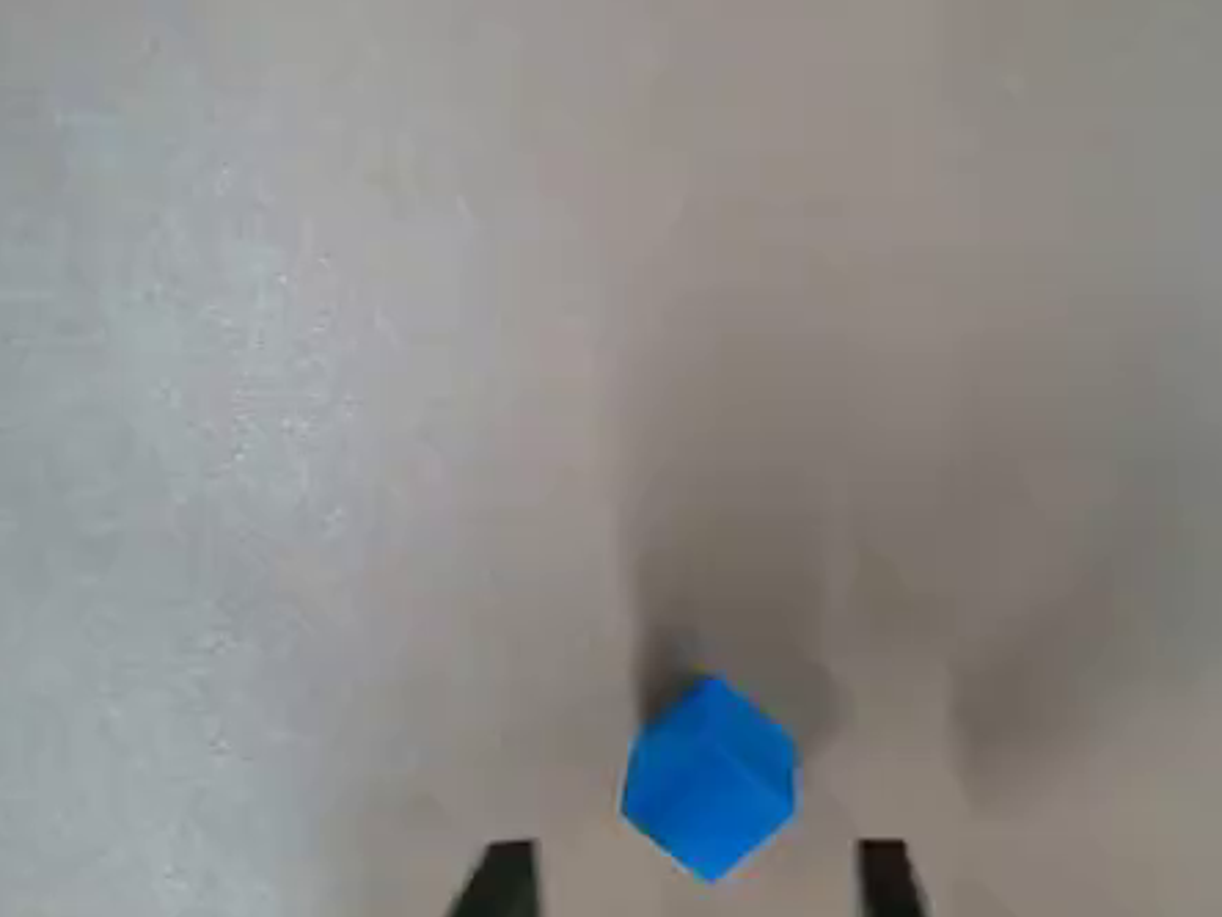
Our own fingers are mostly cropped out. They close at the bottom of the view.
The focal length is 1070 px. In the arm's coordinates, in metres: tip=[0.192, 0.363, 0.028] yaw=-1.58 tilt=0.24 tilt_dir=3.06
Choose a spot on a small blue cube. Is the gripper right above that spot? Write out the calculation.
Small blue cube: at (714, 766)
Where the gripper would land: (707, 854)
Offset right in the picture ≈ 0.002 m
Offset up in the picture ≈ 0.015 m
Picture right, in the arm's axes = (cos(yaw), sin(yaw)) = (cos(-1.58), sin(-1.58)) = (-0.009, -1.000)
Picture up, in the arm's axes = (-sin(yaw), cos(yaw)) = (1.000, -0.009)
Move = offset right × picture right + offset up × picture up = 0.002 × (-0.009, -1.000) + 0.015 × (1.000, -0.009) = (0.015, -0.002) m
Target = tip + move = (0.192, 0.363) + (0.015, -0.002) = (0.207, 0.361) m
Length of the move = √(0.015² + (-0.002)²) = 0.015 m
Lined up (within 0.02 m)? 0.015 < 0.02, so yes
